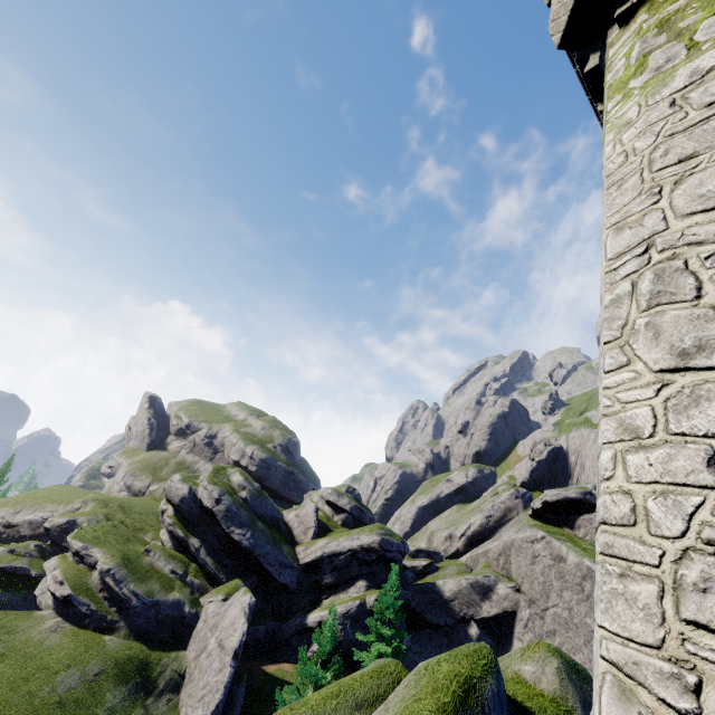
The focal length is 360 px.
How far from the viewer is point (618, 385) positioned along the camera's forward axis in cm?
283

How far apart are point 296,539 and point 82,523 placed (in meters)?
24.5

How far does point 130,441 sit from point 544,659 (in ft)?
290

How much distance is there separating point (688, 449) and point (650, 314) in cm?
110

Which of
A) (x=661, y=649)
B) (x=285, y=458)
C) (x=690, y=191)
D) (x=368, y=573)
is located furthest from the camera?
(x=285, y=458)

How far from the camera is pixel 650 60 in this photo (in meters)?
4.09

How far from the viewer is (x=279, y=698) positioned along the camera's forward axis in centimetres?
1853

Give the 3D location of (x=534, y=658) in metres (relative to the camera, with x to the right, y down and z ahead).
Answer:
(2.99, 5.08, 6.03)

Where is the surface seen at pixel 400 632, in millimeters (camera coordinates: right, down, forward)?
(3598, 23037, 29906)

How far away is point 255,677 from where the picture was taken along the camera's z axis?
101ft

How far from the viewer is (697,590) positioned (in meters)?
1.94

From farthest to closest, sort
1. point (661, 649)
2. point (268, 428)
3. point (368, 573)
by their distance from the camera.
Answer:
point (268, 428), point (368, 573), point (661, 649)

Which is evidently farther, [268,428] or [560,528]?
[268,428]

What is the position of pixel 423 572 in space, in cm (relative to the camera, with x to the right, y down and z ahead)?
(804, 2602, 4325)

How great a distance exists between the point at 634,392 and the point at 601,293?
4.64 ft

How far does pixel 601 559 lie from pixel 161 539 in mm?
47726

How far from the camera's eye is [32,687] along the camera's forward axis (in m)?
23.3

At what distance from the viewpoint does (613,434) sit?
2713 millimetres

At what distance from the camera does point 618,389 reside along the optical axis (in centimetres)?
282

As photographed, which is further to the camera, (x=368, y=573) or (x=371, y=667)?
(x=368, y=573)

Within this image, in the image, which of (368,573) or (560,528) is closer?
(368,573)

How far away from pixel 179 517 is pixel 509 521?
45.4 metres

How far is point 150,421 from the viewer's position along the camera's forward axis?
70.2 metres
